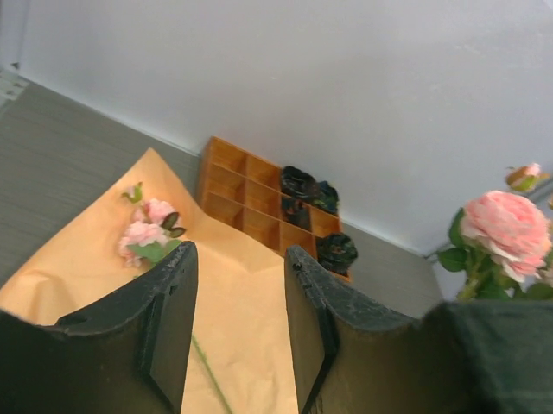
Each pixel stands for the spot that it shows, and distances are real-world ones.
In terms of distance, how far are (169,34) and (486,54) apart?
0.579 metres

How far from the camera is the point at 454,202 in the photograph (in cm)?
99.3

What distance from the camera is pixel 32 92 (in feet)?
2.166

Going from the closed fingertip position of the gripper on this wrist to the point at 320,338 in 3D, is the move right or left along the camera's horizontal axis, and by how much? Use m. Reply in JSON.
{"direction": "right", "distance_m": 0.024}

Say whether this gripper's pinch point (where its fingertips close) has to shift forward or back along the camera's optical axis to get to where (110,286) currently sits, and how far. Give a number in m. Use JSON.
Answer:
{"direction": "forward", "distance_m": 0.379}

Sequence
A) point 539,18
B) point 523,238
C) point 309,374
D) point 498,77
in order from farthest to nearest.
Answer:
point 498,77
point 539,18
point 523,238
point 309,374

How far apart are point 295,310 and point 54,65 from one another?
770 mm

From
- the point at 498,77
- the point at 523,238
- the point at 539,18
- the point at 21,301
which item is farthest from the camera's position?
the point at 498,77

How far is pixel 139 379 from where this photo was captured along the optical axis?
0.217 feet

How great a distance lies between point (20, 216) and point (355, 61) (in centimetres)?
62.5

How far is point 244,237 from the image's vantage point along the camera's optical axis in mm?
667

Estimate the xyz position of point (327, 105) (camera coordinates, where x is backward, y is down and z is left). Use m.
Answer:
(-0.775, -0.207, -0.101)

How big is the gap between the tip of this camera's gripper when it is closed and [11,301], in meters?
0.435

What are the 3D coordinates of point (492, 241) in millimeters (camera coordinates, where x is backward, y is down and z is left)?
(-386, 34, -213)

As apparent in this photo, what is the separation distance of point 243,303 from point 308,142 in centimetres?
38.7

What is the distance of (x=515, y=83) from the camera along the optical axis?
2.490 feet

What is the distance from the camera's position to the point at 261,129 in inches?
31.77

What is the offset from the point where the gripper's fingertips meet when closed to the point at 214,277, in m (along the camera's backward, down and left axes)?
(-0.495, 0.104, 0.093)

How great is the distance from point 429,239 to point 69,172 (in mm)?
937

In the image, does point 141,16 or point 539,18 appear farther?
point 539,18

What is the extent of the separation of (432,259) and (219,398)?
0.818 meters

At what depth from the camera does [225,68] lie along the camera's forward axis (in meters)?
0.706

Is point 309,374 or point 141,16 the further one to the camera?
point 141,16

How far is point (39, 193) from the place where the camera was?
54.9 cm

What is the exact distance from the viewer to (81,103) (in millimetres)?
713

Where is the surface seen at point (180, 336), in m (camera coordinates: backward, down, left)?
(-0.105, 0.037, 0.028)

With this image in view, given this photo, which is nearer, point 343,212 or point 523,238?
point 523,238
